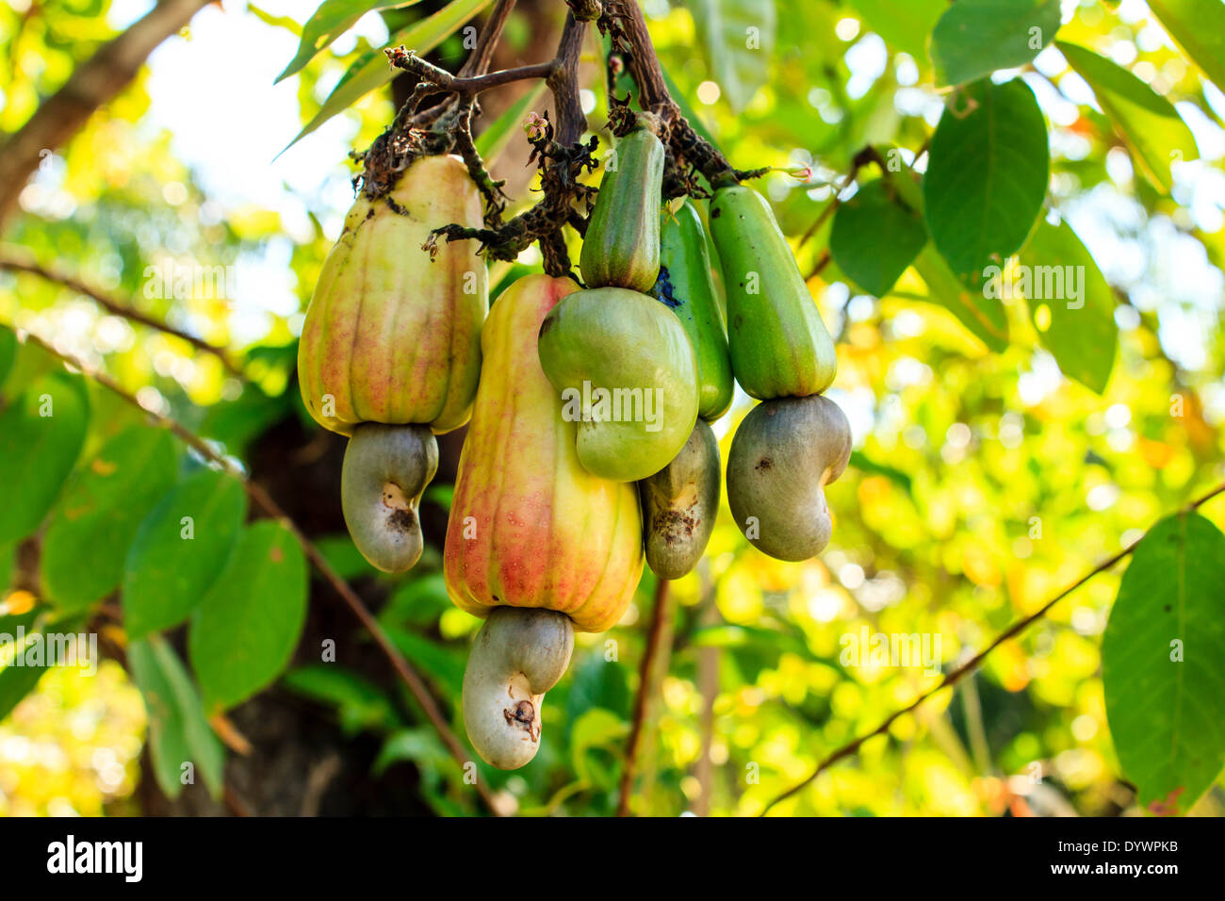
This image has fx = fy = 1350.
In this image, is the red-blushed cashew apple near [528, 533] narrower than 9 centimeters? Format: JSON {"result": true}
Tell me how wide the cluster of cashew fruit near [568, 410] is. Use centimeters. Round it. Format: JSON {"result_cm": 10}
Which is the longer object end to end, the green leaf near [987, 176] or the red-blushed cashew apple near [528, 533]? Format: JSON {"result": "red-blushed cashew apple"}
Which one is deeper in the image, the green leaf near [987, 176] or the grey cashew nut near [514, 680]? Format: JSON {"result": "green leaf"}
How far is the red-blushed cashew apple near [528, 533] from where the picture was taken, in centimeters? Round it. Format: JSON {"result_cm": 26}
